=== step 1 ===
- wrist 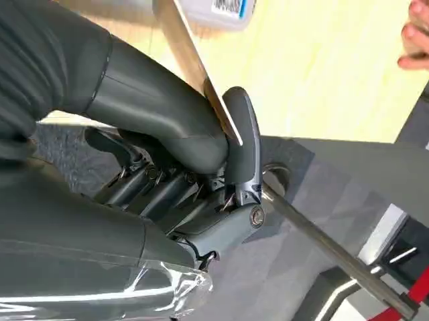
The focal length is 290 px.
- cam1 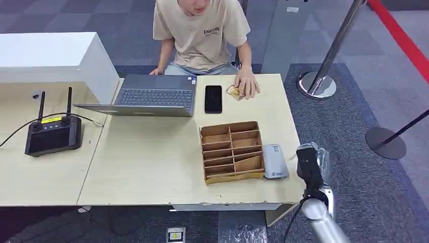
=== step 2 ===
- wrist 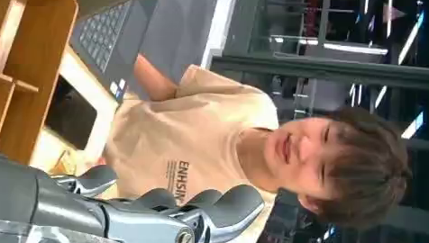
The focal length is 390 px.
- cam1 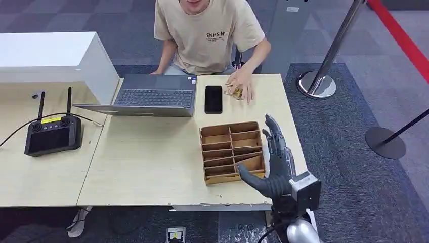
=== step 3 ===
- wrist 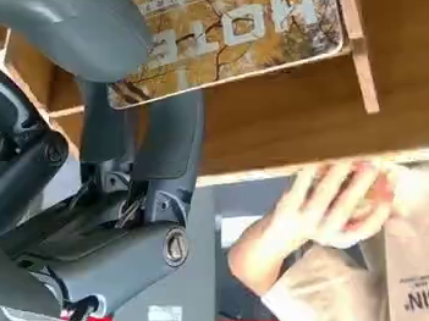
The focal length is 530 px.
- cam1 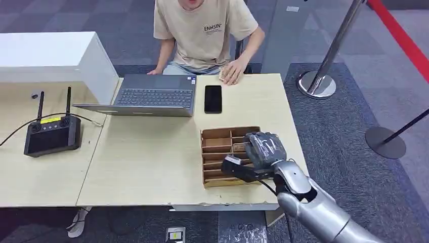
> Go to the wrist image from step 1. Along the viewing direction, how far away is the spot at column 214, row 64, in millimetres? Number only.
234
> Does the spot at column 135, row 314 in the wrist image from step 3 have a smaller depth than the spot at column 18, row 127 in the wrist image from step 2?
no
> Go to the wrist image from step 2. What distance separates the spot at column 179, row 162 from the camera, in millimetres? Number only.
961
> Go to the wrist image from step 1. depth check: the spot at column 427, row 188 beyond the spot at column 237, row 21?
yes
